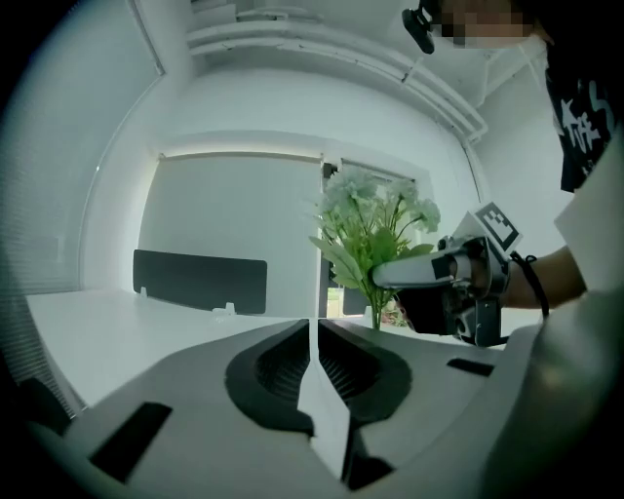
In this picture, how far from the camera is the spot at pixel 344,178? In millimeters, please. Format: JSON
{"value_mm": 147}
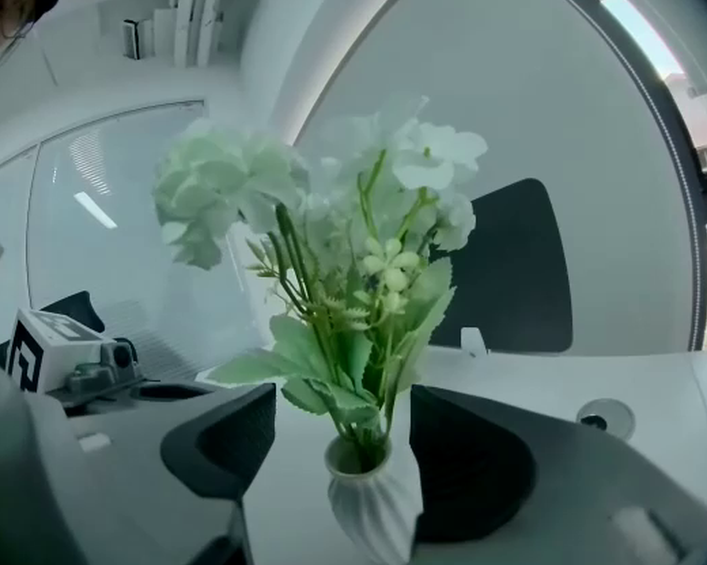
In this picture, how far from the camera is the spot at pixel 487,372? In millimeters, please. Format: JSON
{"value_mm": 268}
